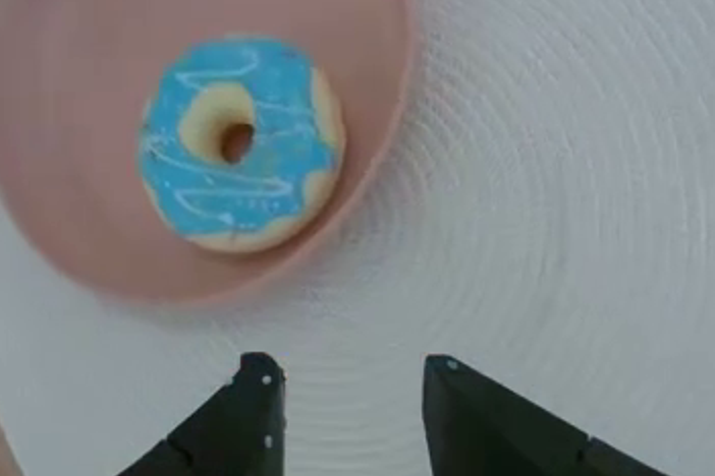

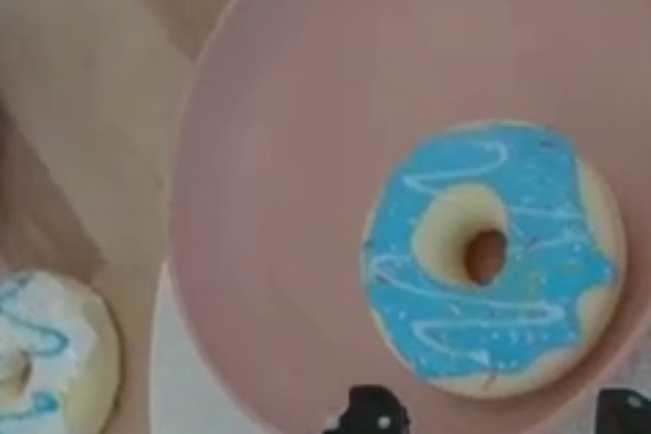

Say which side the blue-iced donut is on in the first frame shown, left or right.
left

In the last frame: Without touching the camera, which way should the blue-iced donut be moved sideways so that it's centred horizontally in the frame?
left

